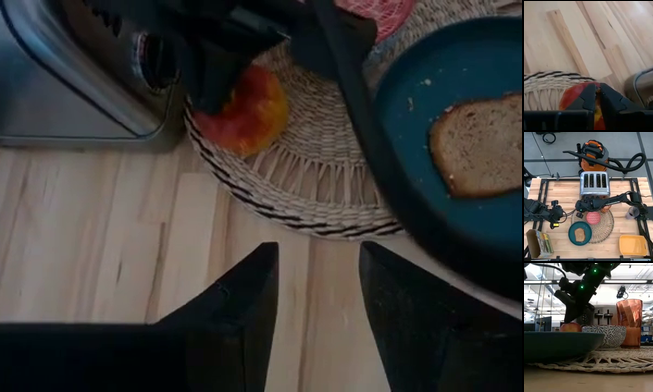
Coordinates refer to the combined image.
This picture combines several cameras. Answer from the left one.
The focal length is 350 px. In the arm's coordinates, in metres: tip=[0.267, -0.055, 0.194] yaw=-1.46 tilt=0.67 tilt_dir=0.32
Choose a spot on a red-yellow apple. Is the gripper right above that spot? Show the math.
Red-yellow apple: pixel (244, 111)
Where the gripper would land: (343, 292)
Error right in the image ≈ -0.066 m
Error up in the image ≈ 0.129 m
Image right, in the arm's axes = (cos(yaw), sin(yaw)) = (cos(-1.46), sin(-1.46)) = (0.111, -0.994)
Image up, in the arm's axes = (-sin(yaw), cos(yaw)) = (0.994, 0.111)
Move = error right · image right + error up · image up = -0.066 · (0.111, -0.994) + 0.129 · (0.994, 0.111) = (0.121, 0.080) m
Target = tip + move = (0.267, -0.055) + (0.121, 0.080) = (0.388, 0.025) m
Distance to move = √(0.121² + 0.080²) = 0.145 m
Lined up (within 0.02 m)? 0.145 ≥ 0.02, so no
